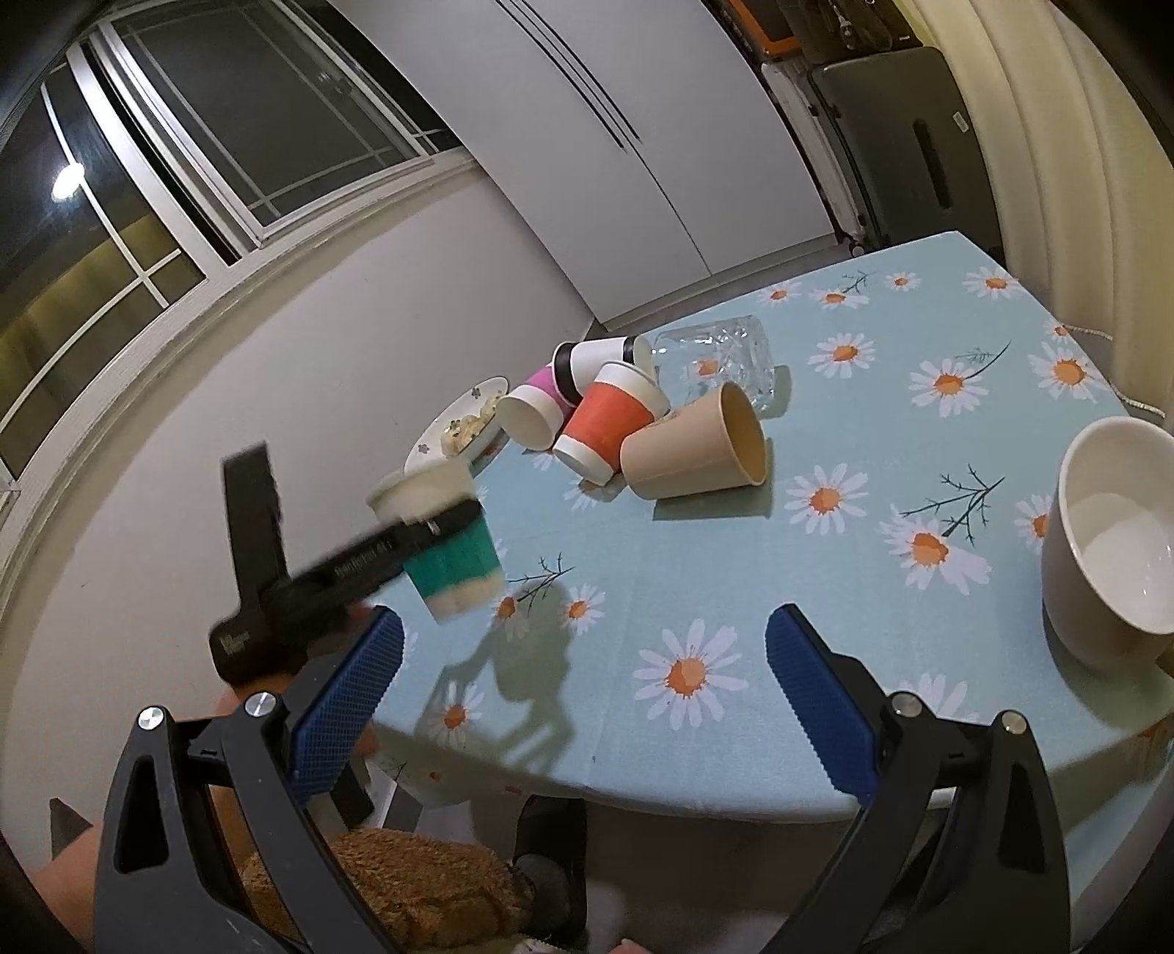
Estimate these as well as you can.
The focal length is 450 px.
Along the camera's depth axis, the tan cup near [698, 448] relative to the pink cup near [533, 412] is closer.
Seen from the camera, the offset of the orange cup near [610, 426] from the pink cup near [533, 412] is 7.2 centimetres to the right, 2.9 centimetres down and 9.7 centimetres back.
